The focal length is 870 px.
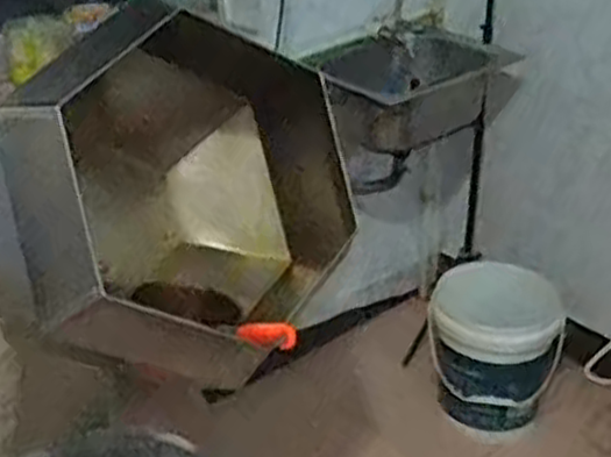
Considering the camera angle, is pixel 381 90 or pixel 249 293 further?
pixel 381 90

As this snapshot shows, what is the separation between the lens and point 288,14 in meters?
2.018

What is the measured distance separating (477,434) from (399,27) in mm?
975

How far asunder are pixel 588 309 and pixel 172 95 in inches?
57.49

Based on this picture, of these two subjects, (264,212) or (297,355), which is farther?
(297,355)

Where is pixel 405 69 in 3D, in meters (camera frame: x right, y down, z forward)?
(0.243, -0.388, 2.112)

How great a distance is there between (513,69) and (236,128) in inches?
41.45

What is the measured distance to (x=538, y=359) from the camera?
2.010 meters

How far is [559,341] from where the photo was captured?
2.082 meters

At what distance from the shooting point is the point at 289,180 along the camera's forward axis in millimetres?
1452

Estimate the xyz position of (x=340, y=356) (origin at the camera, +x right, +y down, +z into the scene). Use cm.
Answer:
(8.1, 29.7, 205.2)

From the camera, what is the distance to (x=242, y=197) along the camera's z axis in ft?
4.875

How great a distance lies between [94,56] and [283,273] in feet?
2.047

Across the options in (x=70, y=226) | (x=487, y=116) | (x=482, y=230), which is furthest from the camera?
(x=482, y=230)

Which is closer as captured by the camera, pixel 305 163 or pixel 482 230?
pixel 305 163

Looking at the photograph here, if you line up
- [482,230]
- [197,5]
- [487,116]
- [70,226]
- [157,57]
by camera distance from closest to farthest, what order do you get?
[70,226] → [157,57] → [197,5] → [487,116] → [482,230]

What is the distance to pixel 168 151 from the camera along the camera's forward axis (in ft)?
4.788

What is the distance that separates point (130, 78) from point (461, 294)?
1224mm

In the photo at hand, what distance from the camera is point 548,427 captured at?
2.070 metres

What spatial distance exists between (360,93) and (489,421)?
830 mm

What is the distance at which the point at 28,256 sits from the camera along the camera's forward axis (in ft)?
3.703

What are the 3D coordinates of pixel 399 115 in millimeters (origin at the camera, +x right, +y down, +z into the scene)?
(232, -279, 2148)

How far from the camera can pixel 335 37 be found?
2066 millimetres
